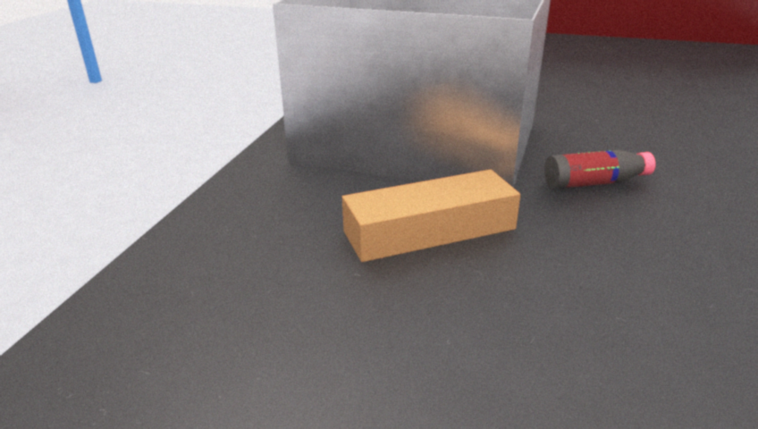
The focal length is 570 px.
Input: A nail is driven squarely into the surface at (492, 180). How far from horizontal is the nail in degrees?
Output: 90
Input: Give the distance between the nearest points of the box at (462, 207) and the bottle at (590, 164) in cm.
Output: 9.4
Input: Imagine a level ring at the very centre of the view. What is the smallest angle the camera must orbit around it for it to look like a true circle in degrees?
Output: 59
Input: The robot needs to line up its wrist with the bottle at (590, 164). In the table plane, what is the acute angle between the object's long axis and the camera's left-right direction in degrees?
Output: 10
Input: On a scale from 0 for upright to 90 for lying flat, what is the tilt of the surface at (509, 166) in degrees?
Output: 0
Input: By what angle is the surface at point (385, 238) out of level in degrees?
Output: 90
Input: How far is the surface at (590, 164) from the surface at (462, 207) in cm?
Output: 21.7
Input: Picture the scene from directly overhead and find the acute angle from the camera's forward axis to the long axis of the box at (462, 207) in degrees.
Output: 71
